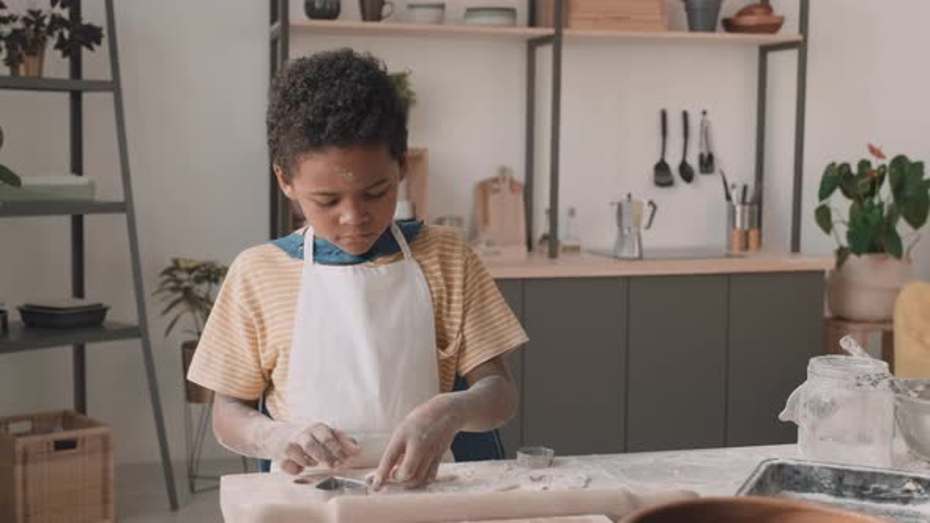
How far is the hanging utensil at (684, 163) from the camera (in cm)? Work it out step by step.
Opposite edges: (682, 111), (688, 183)
Real span parallel to the image plane ≈ 27.9 cm
Apparent span = √((688 - 682)² + (183 - 111)²) = 72 px
Focal length ≈ 1250 px
Depth = focal length · real span / apparent span = 1250 · 27.9 / 72 = 484.4 cm
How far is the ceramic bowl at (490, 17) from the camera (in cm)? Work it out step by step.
Opposite edges: (463, 16), (517, 16)
Real span parallel to the image plane ≈ 18.4 cm
Apparent span = 517 - 463 = 54 px
Depth = focal length · real span / apparent span = 1250 · 18.4 / 54 = 425.9 cm
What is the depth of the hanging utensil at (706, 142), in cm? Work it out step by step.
Opposite edges: (704, 109), (707, 175)
Real span parallel to the image plane ≈ 25.2 cm
Apparent span = √((707 - 704)² + (175 - 109)²) = 66 px
Depth = focal length · real span / apparent span = 1250 · 25.2 / 66 = 477.3 cm
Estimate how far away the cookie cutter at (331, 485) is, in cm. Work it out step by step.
Opposite edges: (294, 483), (367, 483)
Real span parallel to the image plane ≈ 8.1 cm
Apparent span = 367 - 294 = 73 px
Depth = focal length · real span / apparent span = 1250 · 8.1 / 73 = 138.7 cm
